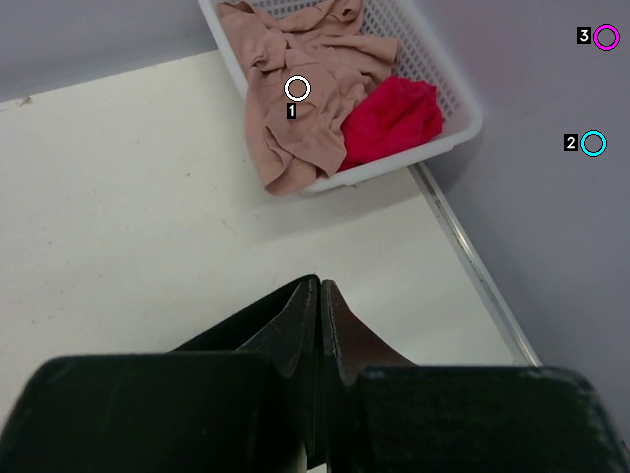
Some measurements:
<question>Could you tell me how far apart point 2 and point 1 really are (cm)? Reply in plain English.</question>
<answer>The distance of point 2 from point 1 is about 32.2 cm.</answer>
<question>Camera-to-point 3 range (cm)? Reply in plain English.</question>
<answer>The depth of point 3 is 32.4 cm.</answer>
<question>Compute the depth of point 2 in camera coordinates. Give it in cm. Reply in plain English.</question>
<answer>Point 2 lies at roughly 36.2 cm from the camera.</answer>
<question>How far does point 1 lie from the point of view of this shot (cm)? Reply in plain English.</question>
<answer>The distance between the camera and point 1 comes out to 47.1 cm.</answer>
